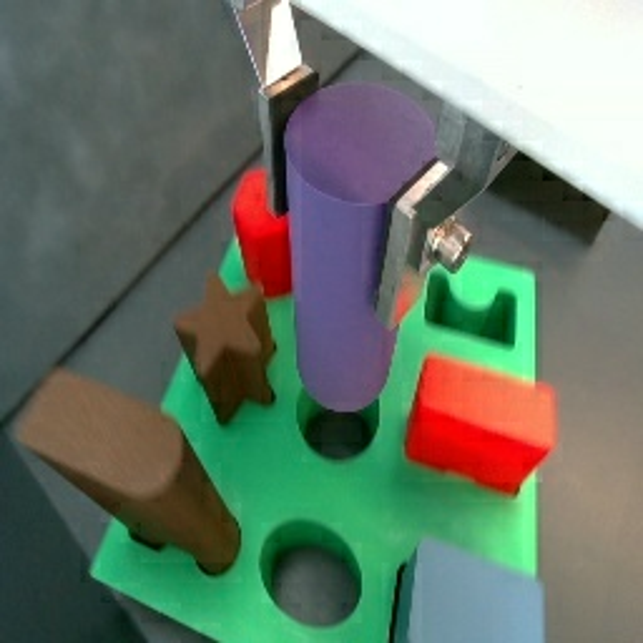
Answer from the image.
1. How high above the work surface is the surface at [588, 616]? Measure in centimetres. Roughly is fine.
0
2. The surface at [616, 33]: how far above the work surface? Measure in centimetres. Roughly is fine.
25
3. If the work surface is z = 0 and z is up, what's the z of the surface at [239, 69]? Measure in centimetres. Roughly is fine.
5
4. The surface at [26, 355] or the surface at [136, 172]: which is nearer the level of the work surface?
surface at [26, 355]
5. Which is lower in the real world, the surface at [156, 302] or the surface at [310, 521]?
surface at [156, 302]
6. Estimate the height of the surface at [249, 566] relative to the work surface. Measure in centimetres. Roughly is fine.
5
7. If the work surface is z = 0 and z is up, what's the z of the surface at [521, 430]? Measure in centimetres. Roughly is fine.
10
